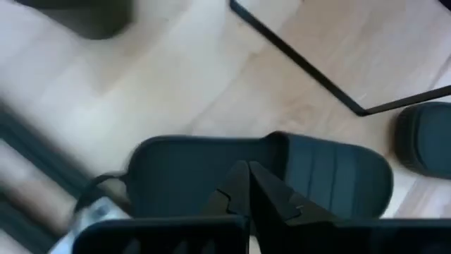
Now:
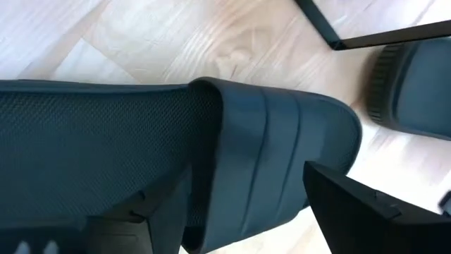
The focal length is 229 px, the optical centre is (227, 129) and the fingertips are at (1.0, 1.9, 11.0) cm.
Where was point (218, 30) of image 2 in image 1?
[279, 108]
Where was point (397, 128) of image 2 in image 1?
[428, 172]
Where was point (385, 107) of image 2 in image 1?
[410, 153]
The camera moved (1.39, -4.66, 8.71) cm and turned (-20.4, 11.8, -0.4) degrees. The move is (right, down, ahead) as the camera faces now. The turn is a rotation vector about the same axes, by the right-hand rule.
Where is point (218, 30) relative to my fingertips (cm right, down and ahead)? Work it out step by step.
In image 1: (279, 108)
Lens distortion: small
With the camera's turn undone = (279, 108) rotated by (20.4, -11.8, 0.4) degrees = (234, 21)
Parallax in x = 234 - 218 = 16 px
Pixels from centre = 234 - 227 = 7 px
Depth = (focal length * move right - pixels from centre * move ahead) / parallax = (229 * 1.39 - 7 * 8.71) / 16 = (318.31 - 60.97) / 16 = 257.34 / 16 = 16.1 cm
Right of the camera = (x - centre x) * depth / focal length = (218 - 227) * 16.1 / 229 = -0.6 cm
Down from the camera = (y - centre y) * depth / focal length = (30 - 129) * 16.1 / 229 = -7.0 cm
Offset = (right, down, depth) - fingertips = (-0.6, -7.0, 16.1) - (1.0, 1.9, 11.0) = (-1.6, -8.9, 5.1) cm
Is that point where the fingertips would close? no
